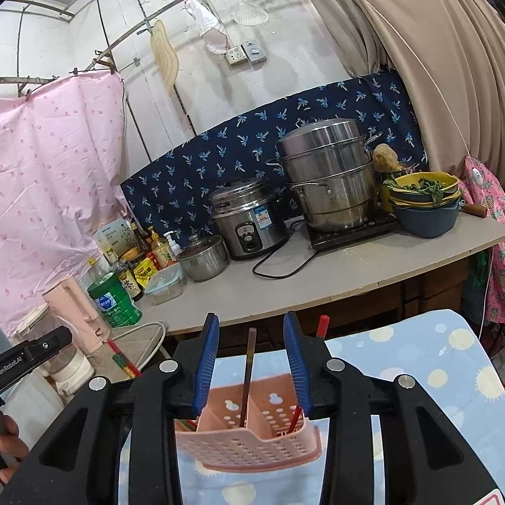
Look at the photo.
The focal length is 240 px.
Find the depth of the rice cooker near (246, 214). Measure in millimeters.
788 mm
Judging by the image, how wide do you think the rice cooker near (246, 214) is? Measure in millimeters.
226 mm
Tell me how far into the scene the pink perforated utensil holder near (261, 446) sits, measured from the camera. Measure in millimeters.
211 mm
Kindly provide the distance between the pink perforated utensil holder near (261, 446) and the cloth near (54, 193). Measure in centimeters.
106.9 cm
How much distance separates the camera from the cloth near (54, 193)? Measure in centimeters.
70.8 cm
